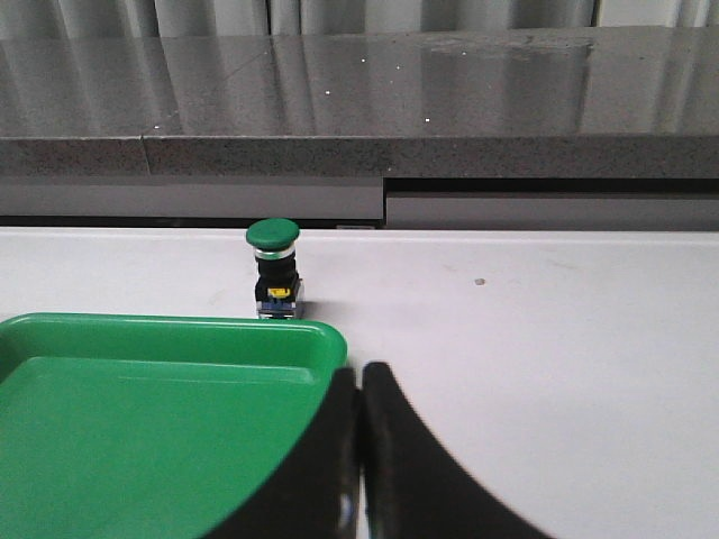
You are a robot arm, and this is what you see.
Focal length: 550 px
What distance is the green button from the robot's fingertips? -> 28.1 centimeters
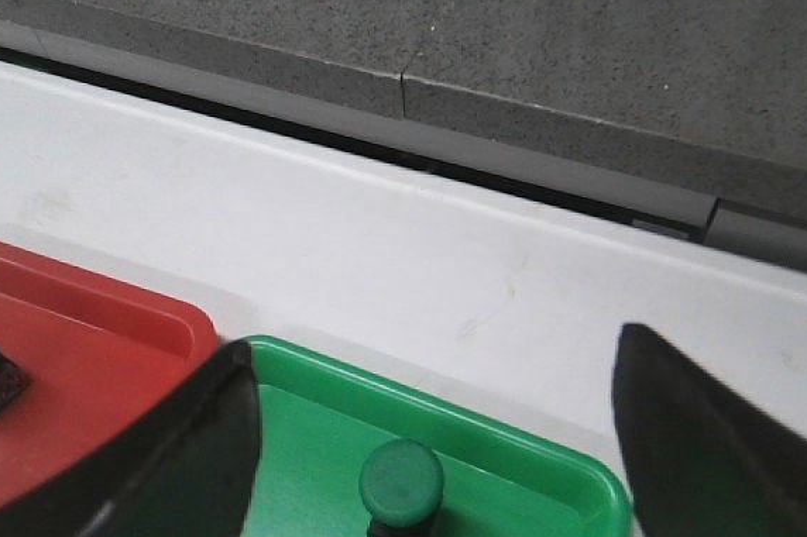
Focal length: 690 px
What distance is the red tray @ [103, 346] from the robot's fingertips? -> 40.6 centimeters
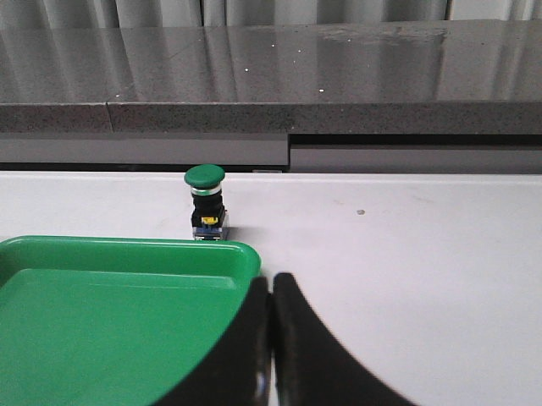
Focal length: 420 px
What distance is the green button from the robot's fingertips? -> 28.2 centimeters
